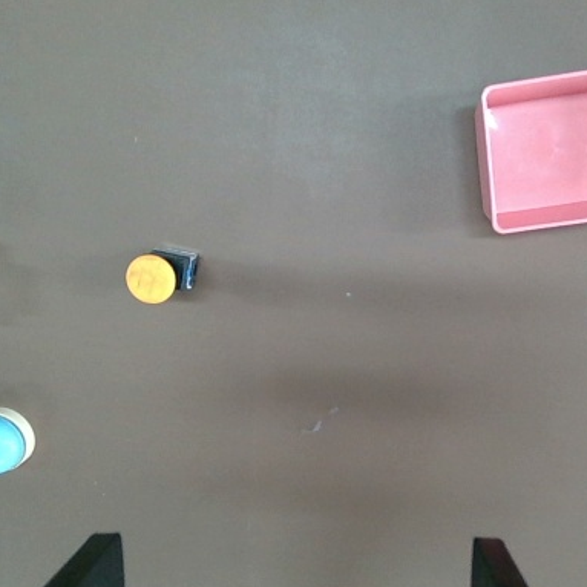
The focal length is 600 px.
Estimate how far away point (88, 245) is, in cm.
53.5
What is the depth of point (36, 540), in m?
0.615
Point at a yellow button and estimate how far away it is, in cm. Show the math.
Position in the image: (152, 281)
Opposite edges: (126, 278), (177, 278)
Apparent size = 177 - 126 = 51 px
True size: about 4.0 cm
Depth = focal length * true size / apparent size = 600 * 4.0 / 51 = 47.1 cm
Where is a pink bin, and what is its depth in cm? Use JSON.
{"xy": [578, 146], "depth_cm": 50.3}
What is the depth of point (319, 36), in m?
0.488
